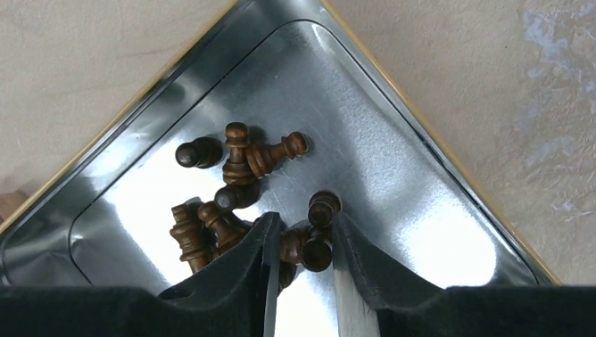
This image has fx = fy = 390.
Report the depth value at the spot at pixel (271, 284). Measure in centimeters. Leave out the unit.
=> 11.1
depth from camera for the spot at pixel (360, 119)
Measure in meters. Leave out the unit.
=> 0.182
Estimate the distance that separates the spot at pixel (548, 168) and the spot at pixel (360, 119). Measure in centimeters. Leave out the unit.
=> 8.9
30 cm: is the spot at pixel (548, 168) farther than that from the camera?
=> nope
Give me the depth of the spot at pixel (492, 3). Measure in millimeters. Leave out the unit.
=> 172
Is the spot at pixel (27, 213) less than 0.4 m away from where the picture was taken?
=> yep
